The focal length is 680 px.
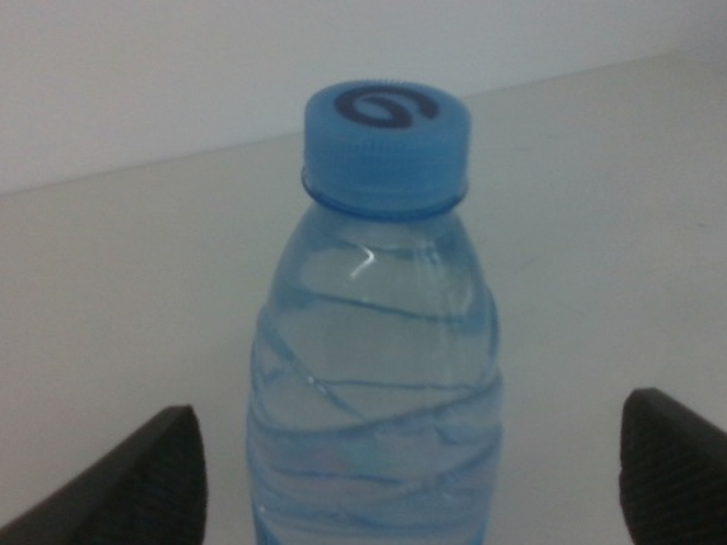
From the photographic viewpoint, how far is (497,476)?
264 mm

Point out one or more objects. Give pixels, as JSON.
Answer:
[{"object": "bottle", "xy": [380, 348]}]

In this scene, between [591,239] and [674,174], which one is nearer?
[591,239]

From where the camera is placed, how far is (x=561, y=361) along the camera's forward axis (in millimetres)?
319

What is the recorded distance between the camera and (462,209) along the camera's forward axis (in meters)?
0.43

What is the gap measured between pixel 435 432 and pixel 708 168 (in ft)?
1.08

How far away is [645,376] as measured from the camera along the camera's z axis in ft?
1.02

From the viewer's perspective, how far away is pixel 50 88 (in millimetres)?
388

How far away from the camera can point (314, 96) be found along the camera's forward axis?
465 millimetres

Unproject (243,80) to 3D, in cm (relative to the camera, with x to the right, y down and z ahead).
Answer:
(-7.5, -12.0, 43.6)

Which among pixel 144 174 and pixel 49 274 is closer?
pixel 49 274

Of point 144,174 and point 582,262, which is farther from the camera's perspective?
point 144,174

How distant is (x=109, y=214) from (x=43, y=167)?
0.04m

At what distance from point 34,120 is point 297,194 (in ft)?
0.51

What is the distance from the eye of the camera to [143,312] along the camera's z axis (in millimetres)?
346

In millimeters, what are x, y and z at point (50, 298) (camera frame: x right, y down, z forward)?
(-157, 13, 354)

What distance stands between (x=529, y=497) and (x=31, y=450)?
0.19 m

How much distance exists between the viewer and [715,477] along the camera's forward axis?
87 mm
